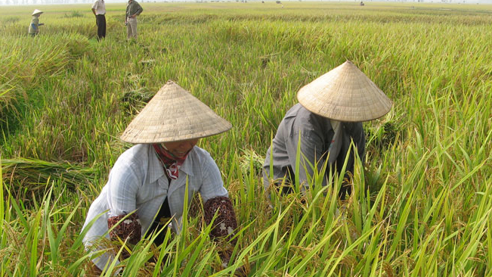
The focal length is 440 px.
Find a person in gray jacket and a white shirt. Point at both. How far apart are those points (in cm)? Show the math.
Person in gray jacket: at (323, 127), depth ≈ 215.6 cm
White shirt: at (150, 191), depth ≈ 163.1 cm
Difference in the image plane ≈ 74.7 cm
Depth difference = 215.6 - 163.1 = 52.5 cm
Total distance = sqrt(difference in the image plane^2 + depth difference^2) = sqrt(74.7^2 + 52.5^2) = 91.3 cm
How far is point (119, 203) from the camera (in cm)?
154.1
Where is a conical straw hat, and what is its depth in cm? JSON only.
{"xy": [174, 118], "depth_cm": 150.5}
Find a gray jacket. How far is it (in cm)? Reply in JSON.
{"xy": [309, 145], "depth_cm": 206.2}
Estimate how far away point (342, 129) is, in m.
2.130
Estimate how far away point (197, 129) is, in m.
1.501
